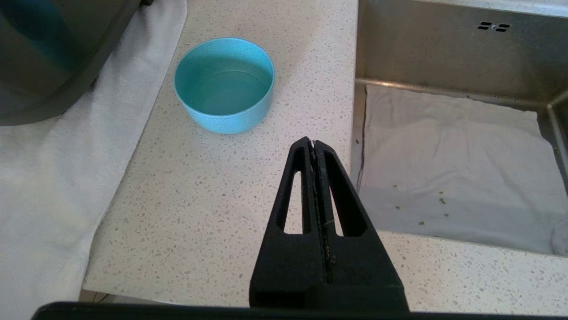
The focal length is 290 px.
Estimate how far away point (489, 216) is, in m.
0.500
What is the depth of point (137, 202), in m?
0.308
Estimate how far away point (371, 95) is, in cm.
60.2
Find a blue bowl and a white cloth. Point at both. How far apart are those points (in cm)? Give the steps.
Blue bowl: at (224, 84), depth ≈ 35.2 cm
White cloth: at (49, 165), depth ≈ 31.7 cm
Difference in the image plane ≈ 21.3 cm
Depth difference = 35.2 − 31.7 = 3.5 cm
Distance = √(difference in the image plane² + depth difference²) = √(21.3² + 3.5²) = 21.6 cm
